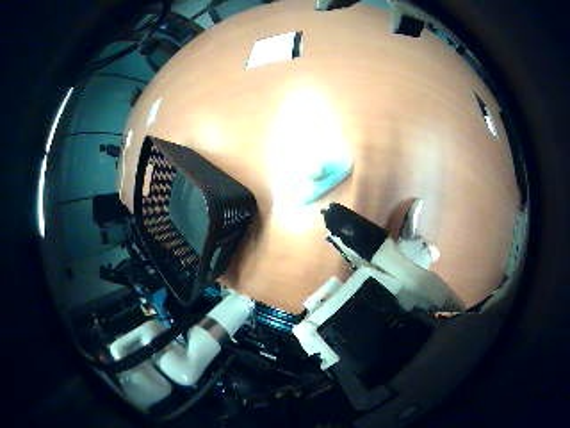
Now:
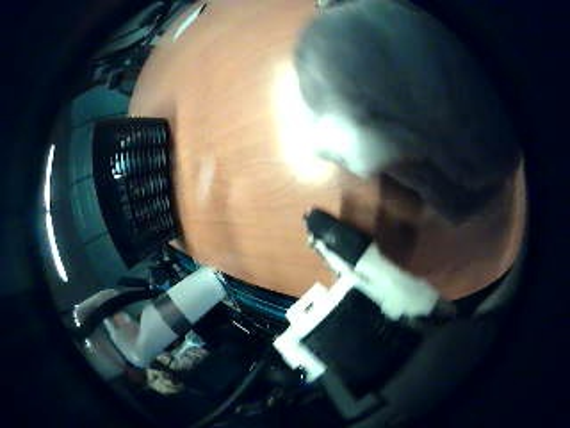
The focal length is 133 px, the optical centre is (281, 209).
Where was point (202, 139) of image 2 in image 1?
[299, 246]
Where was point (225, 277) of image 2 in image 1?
[254, 303]
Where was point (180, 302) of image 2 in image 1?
[226, 324]
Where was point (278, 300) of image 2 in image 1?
[295, 321]
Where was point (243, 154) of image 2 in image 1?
[325, 267]
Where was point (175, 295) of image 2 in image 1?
[220, 318]
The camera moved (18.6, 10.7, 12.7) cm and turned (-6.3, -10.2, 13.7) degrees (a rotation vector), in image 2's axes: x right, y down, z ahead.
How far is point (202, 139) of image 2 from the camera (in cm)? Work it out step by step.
Match in image 1: (299, 246)
Lens distortion: too large to triangulate
Depth ≈ 12.7 cm
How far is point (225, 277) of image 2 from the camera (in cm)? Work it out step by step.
Match in image 1: (254, 303)
Lens distortion: too large to triangulate
Depth ≈ 28.5 cm
